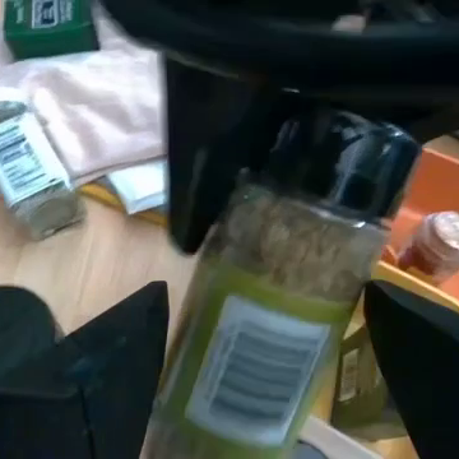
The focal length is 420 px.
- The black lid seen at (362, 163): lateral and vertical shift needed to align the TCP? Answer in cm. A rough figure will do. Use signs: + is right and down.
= [+2, -4]
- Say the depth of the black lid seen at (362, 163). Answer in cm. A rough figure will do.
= 9
